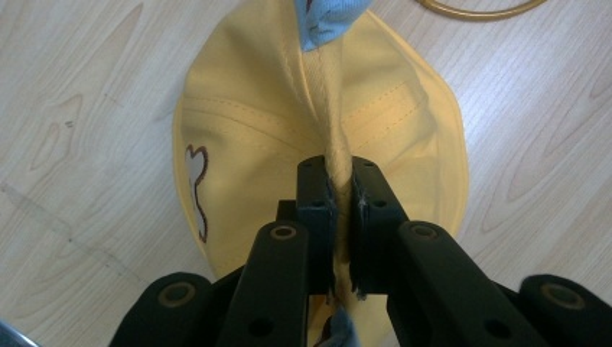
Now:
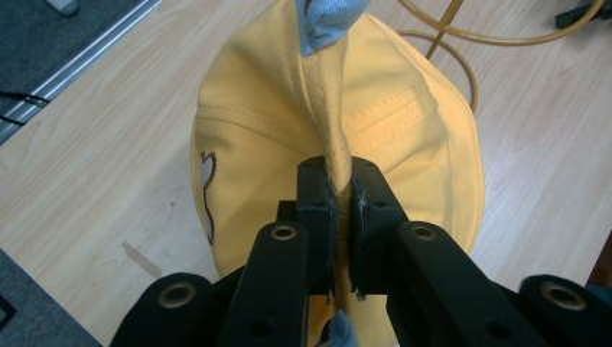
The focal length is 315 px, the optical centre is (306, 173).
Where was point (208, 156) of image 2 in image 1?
moved
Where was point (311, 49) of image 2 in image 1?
moved
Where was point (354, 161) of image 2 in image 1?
moved
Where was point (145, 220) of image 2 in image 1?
[30, 151]
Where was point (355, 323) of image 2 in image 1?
moved
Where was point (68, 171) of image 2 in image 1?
out of view
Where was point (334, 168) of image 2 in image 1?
moved
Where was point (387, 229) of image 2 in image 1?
on the gripper
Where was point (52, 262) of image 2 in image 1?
out of view
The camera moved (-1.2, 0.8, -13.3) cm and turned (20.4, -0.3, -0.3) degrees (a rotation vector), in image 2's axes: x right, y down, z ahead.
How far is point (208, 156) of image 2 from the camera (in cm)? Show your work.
Same point in image 1: it moved, so can't triangulate
Estimated depth ≈ 14.4 cm
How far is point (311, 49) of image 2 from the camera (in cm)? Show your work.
Same point in image 1: it moved, so can't triangulate
Estimated depth ≈ 9.9 cm
